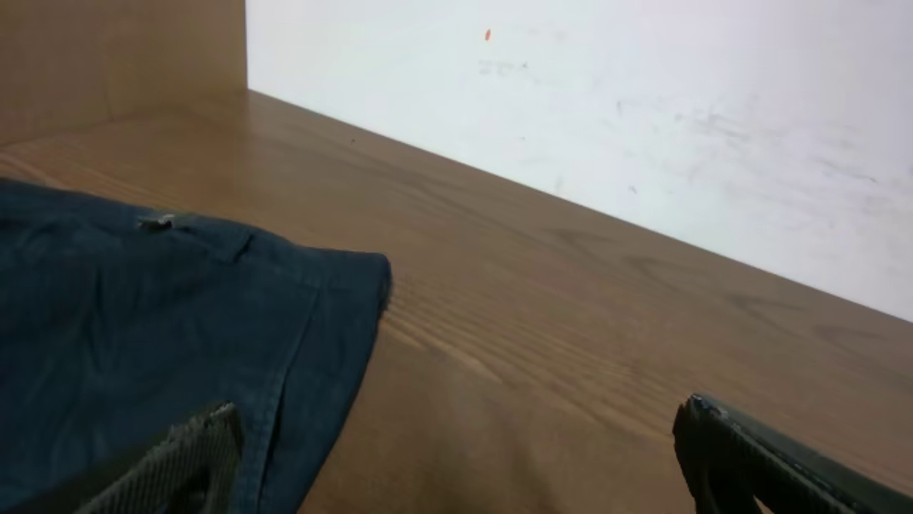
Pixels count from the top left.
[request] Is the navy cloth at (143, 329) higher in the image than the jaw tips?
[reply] Yes
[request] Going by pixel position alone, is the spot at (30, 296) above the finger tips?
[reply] Yes
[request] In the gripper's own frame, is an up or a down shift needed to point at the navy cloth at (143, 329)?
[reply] Down
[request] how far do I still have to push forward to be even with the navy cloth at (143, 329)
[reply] Roughly 161 millimeters
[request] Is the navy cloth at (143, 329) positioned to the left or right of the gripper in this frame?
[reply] Left
